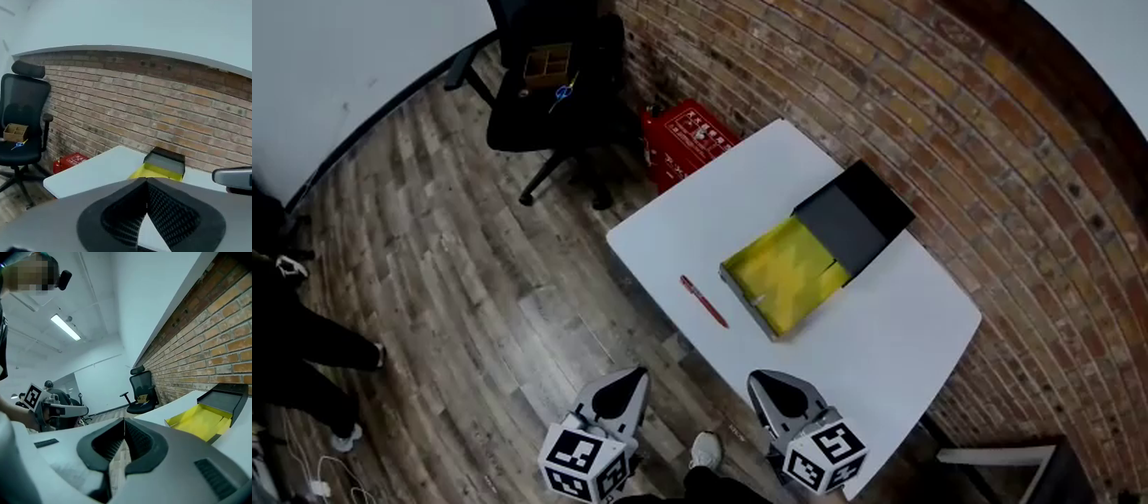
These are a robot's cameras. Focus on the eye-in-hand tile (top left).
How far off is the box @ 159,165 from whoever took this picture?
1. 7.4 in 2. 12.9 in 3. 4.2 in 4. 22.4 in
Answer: 4. 22.4 in
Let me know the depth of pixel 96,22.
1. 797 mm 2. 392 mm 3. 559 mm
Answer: 1. 797 mm
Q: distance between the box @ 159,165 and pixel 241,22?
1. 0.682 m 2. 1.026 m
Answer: 2. 1.026 m
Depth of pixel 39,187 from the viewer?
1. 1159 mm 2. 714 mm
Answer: 1. 1159 mm
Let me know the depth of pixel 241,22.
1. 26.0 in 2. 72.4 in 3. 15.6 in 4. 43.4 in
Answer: 3. 15.6 in
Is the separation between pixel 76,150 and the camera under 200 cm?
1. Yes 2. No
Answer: 1. Yes
